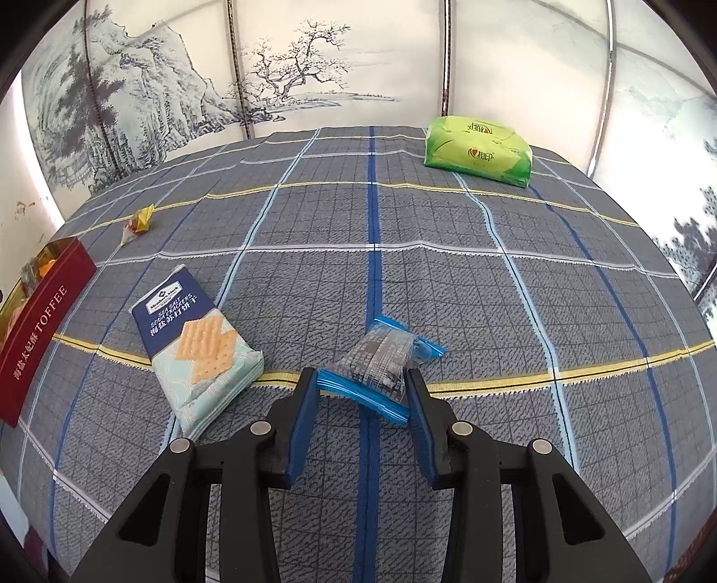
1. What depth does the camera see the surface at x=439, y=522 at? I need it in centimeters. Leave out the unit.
8.5
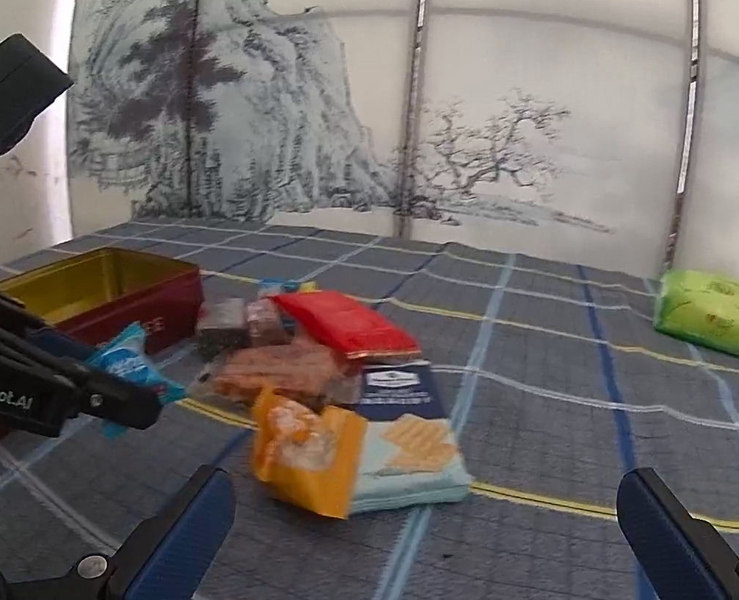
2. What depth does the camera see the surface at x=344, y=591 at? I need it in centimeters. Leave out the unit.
14.7
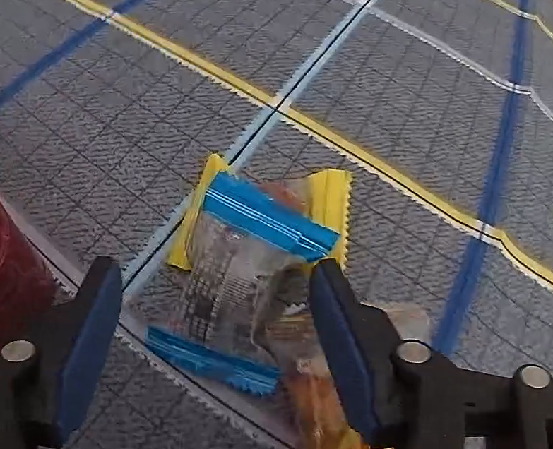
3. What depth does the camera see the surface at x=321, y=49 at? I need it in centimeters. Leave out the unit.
20.9
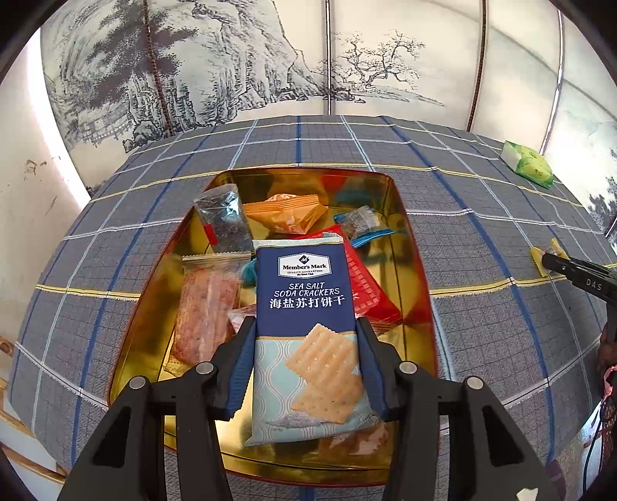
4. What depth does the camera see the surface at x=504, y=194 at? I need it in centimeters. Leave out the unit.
28.9
